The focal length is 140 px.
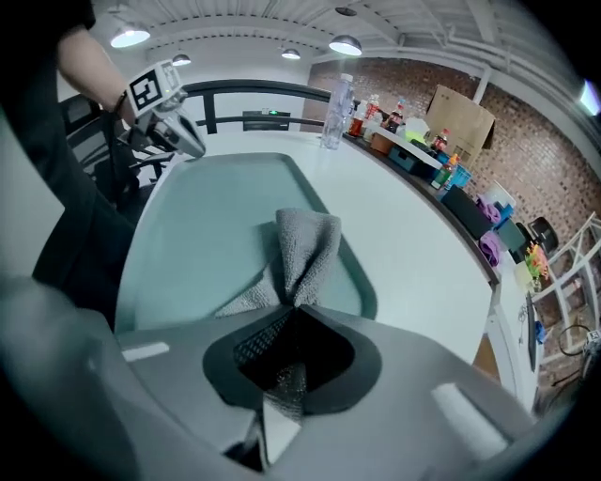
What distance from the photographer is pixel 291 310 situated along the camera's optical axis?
0.098 meters

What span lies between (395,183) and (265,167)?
0.343 metres

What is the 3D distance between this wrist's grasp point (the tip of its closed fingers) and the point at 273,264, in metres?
0.038

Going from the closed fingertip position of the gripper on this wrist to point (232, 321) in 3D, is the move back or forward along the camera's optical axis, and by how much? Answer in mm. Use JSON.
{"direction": "back", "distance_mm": 35}

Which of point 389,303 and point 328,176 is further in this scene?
point 328,176

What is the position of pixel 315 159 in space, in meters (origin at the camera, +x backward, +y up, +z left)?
(-0.330, 0.194, -0.041)

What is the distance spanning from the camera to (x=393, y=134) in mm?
465

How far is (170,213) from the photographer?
15.5cm

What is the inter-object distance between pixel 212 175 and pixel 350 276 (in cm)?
27.6

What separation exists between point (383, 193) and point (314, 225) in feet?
0.778

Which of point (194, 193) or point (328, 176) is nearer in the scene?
point (194, 193)

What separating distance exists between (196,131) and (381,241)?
0.394m

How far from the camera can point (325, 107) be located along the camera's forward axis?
3.431m

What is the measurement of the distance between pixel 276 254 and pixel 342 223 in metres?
0.102

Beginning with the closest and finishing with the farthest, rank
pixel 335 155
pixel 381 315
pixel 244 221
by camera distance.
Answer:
1. pixel 381 315
2. pixel 244 221
3. pixel 335 155

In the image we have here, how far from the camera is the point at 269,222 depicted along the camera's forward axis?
171mm

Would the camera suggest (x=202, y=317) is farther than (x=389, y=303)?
No

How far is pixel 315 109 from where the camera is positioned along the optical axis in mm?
3692

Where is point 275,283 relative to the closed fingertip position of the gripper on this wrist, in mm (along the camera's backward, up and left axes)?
(-13, 11, 14)

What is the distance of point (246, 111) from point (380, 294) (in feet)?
18.074

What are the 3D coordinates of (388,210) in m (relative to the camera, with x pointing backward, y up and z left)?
(-0.233, 0.046, -0.165)

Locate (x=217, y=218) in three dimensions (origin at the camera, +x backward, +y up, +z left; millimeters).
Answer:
(-163, 22, 102)

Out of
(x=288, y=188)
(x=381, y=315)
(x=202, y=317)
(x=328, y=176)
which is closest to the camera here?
(x=202, y=317)

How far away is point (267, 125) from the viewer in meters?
3.575

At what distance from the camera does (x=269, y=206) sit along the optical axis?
0.624 feet

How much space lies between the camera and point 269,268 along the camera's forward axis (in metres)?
0.126

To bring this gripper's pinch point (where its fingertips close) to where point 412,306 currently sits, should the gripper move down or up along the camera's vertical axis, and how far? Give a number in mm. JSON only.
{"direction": "down", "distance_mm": 27}
